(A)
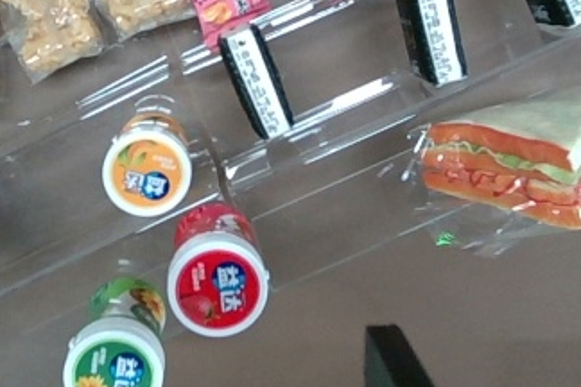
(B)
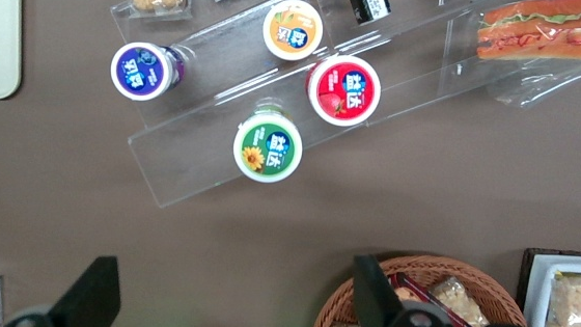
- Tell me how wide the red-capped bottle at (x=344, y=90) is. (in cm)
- 5.6cm
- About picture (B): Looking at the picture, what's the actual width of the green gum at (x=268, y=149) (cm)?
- 5.7cm
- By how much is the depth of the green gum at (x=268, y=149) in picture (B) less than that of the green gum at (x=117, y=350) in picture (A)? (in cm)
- 5.8cm
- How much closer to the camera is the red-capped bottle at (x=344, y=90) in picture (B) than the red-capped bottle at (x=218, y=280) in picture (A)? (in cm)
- 6.2cm
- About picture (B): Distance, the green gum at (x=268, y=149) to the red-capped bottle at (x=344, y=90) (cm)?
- 7.4cm
